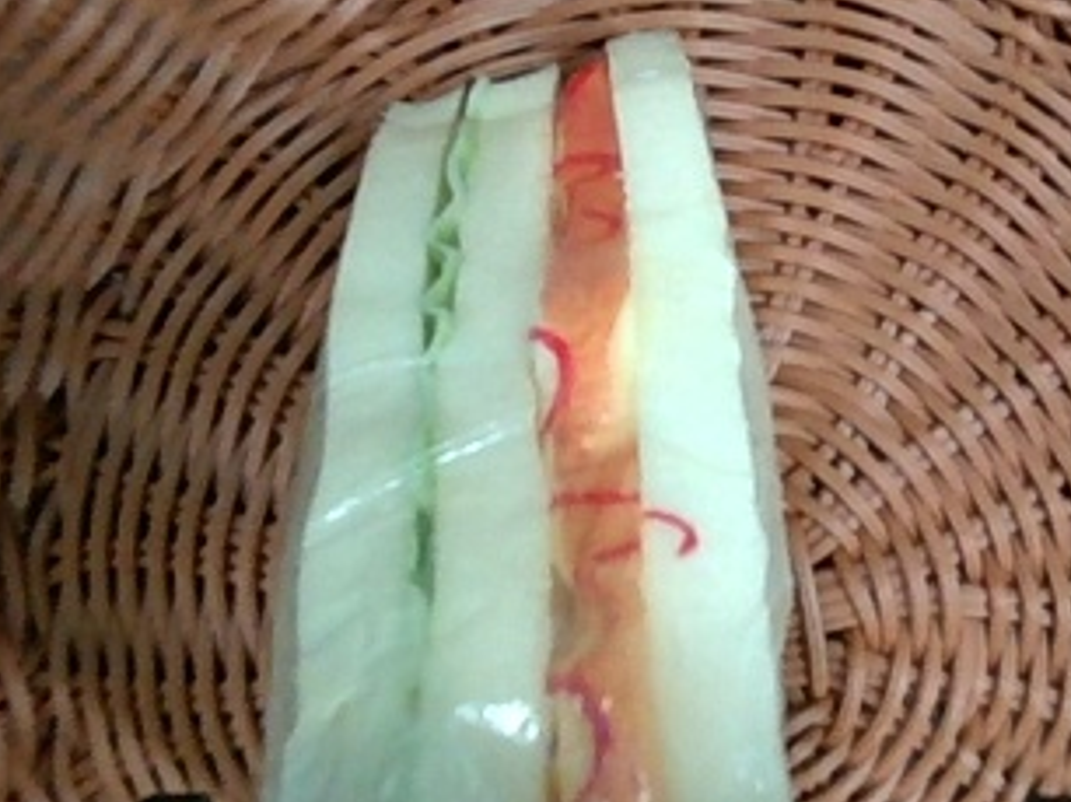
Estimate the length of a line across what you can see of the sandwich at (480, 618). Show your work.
Real span ≈ 5.3 cm
Endpoints: (278, 618), (785, 618)
Span in pixels = 785 − 278 = 507 px
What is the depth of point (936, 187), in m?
0.217
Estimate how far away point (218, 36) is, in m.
0.201
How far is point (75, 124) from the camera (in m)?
0.195
